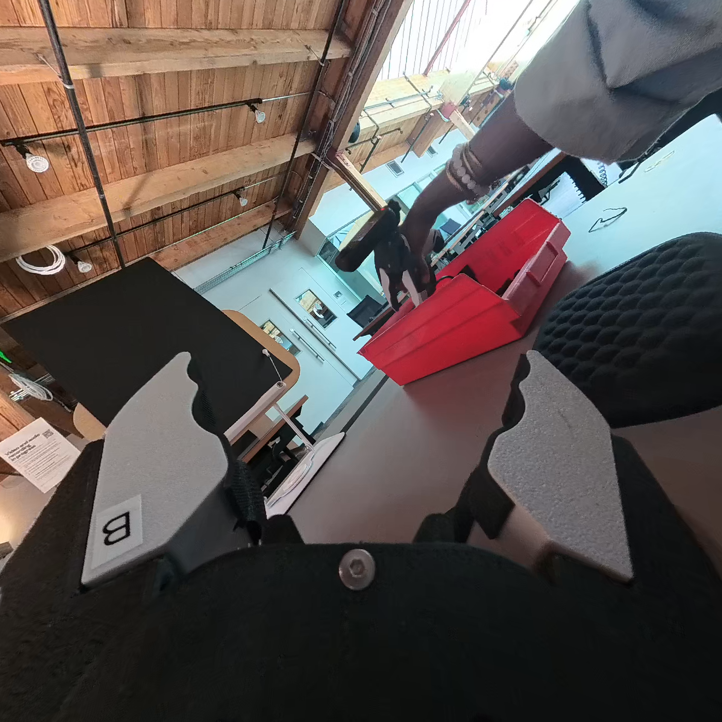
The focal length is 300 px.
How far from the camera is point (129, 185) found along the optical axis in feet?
9.87

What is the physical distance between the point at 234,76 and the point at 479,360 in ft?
13.69

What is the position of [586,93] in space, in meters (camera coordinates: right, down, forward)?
(0.189, -0.225, 0.255)

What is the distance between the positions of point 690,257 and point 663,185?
0.28 metres

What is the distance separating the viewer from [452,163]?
0.39 meters

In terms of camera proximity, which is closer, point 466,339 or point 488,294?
point 488,294

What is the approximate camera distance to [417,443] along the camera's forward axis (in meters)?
0.33

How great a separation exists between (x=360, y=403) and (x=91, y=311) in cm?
57.9

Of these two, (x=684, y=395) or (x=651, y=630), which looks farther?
(x=684, y=395)

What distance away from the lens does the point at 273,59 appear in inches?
114.40

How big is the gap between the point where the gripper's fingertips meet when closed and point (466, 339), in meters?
0.28

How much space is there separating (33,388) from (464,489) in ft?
15.11

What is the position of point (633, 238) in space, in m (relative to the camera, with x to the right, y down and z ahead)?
(0.292, -0.131, 0.324)

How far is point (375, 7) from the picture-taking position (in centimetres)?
324.8

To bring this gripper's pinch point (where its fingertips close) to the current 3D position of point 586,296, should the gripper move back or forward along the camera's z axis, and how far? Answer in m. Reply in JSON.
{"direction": "forward", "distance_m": 0.118}

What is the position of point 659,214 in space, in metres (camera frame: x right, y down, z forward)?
(0.319, -0.157, 0.323)

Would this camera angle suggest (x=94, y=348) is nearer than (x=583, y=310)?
No

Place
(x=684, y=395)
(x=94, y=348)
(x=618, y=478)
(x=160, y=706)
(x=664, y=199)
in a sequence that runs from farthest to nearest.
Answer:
1. (x=94, y=348)
2. (x=664, y=199)
3. (x=684, y=395)
4. (x=618, y=478)
5. (x=160, y=706)

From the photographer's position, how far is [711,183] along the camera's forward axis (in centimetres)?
29.3

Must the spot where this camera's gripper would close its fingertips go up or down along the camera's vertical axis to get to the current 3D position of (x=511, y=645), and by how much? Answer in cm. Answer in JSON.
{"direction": "down", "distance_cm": 4.9}

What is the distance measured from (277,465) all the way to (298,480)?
5.576 ft

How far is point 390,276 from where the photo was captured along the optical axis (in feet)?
1.72

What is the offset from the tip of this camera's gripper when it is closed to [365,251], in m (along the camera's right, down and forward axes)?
(0.008, -0.154, 0.307)

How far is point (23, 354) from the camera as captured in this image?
12.449 feet

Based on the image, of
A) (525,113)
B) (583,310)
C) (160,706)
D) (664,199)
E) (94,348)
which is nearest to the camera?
(160,706)

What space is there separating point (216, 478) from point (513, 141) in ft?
1.41

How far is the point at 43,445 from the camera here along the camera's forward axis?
2064 mm
